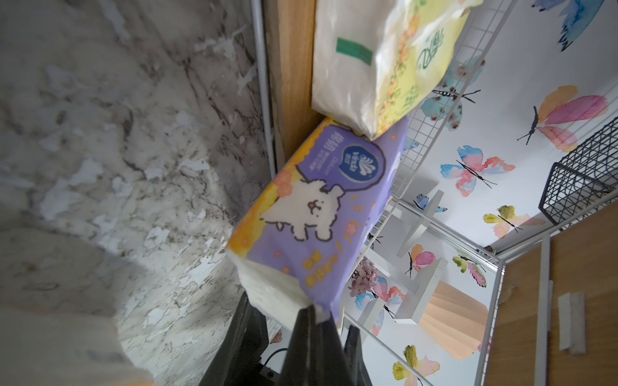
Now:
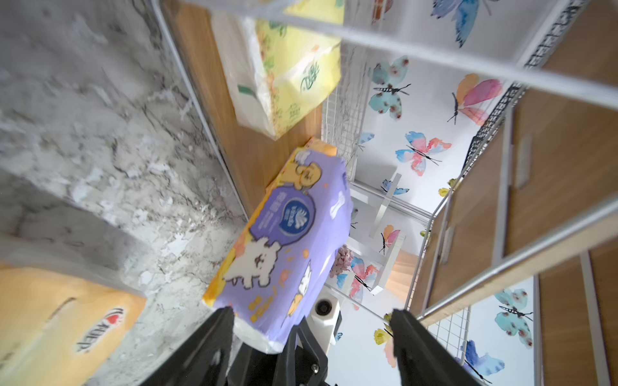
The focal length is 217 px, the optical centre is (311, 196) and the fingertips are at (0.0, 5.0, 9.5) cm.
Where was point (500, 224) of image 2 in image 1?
out of view
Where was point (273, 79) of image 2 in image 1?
[414, 31]
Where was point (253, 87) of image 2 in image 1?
[371, 43]
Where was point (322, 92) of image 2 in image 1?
[434, 78]
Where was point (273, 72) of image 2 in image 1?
[419, 16]
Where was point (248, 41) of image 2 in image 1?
out of view
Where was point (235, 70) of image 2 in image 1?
[346, 10]
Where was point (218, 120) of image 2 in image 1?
[286, 94]
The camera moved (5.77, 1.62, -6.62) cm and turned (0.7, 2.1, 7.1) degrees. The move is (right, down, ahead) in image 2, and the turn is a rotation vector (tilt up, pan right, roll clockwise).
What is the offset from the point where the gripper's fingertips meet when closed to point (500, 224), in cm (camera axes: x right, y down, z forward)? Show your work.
Same point in image 1: out of view, so can't triangulate
Depth ≈ 15.2 cm
Right of the camera ≈ 13.2 cm
Down from the camera ≈ 1.8 cm
Offset = (right, down, depth) − fingertips = (13.2, 1.8, 15.2) − (0.0, 5.0, 9.5) = (13.2, -3.2, 5.7) cm
Would closing now pinch that exact spot? no
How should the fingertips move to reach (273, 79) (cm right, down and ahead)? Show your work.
Same point in image 1: (414, 31)
Lens distortion: small
Without the rotation = (414, 31) rotated by (-0.7, -2.1, -7.1) degrees = (383, 27)
Parallax in x = 383 − 273 = 110 px
Pixels from centre = 383 − 311 = 72 px
Depth = (focal length × move right − pixels from centre × move ahead) ÷ parallax = (217 × 5.77 − 72 × (-6.62)) ÷ 110 = (1252.09 − (-476.64)) ÷ 110 = 1728.73 ÷ 110 = 15.7 cm
Right of the camera ≈ -2.7 cm
Down from the camera ≈ -8.0 cm
Offset = (right, down, depth) − fingertips = (-2.7, -8.0, 15.7) − (0.0, 5.0, 9.5) = (-2.7, -13.0, 6.2) cm
Would closing now pinch that exact spot? no
